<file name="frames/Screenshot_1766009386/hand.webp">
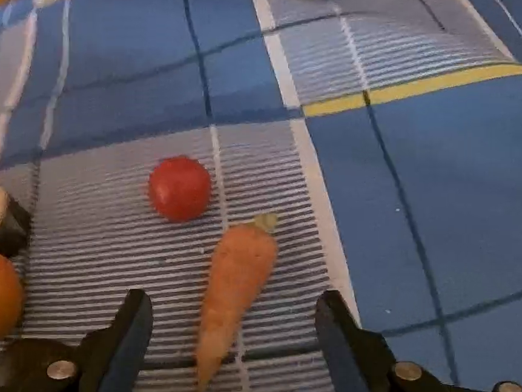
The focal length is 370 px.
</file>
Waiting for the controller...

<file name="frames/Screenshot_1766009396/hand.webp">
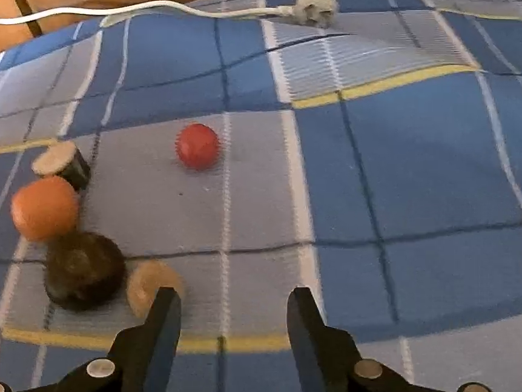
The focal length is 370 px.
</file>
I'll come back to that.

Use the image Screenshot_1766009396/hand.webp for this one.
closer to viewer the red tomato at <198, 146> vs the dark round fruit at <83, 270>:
The dark round fruit
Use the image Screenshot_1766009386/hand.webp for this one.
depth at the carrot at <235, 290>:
12.4cm
